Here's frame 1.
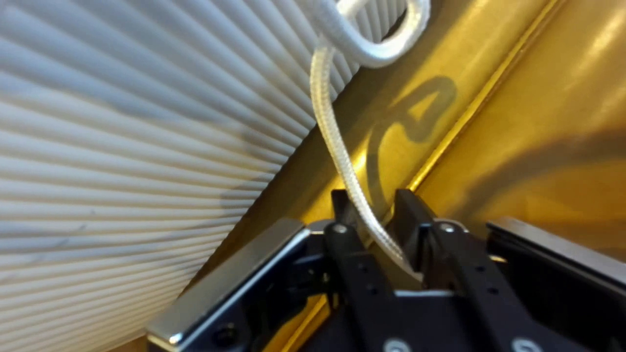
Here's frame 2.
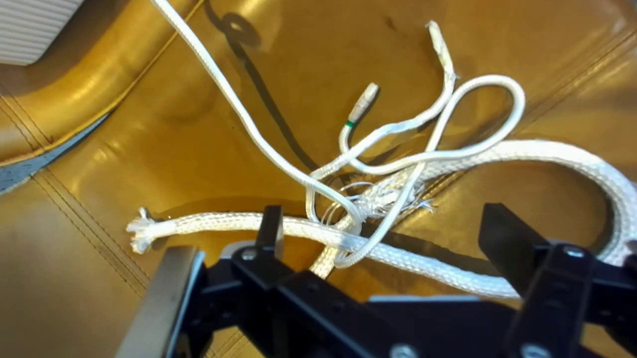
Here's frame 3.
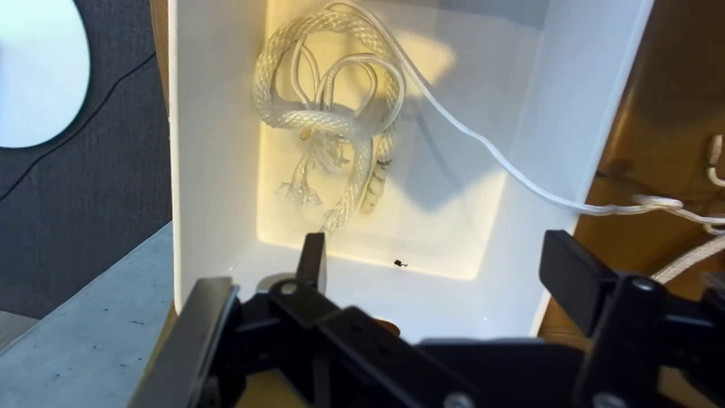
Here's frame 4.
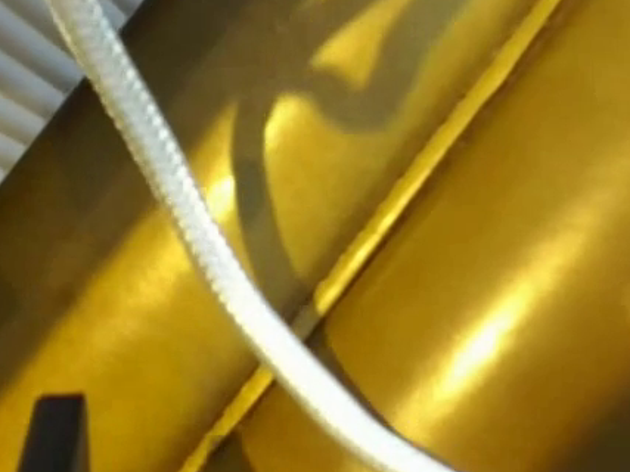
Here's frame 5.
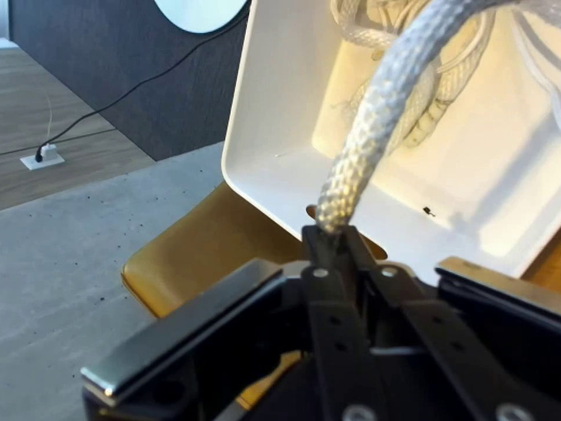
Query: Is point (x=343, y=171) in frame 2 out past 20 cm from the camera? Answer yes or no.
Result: yes
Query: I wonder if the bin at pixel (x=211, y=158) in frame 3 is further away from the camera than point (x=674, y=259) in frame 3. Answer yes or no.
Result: no
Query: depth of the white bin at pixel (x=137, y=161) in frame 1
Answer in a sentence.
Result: Along the camera's viewing axis, the white bin at pixel (x=137, y=161) in frame 1 is 11.6 cm out.
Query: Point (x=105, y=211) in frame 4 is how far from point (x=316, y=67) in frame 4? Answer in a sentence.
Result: Going straight from point (x=316, y=67) in frame 4 to point (x=105, y=211) in frame 4 covers 4.9 cm.
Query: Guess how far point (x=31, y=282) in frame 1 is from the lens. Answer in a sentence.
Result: The estimated depth of point (x=31, y=282) in frame 1 from the camera is 11.8 cm.
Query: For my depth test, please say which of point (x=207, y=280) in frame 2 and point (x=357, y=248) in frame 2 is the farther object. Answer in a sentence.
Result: As for point (x=207, y=280) in frame 2 and point (x=357, y=248) in frame 2, the farther away is point (x=357, y=248) in frame 2.
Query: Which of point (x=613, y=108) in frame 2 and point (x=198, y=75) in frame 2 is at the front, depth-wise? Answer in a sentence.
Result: Looking at point (x=613, y=108) in frame 2 and point (x=198, y=75) in frame 2, the camera sits closer to point (x=613, y=108) in frame 2.
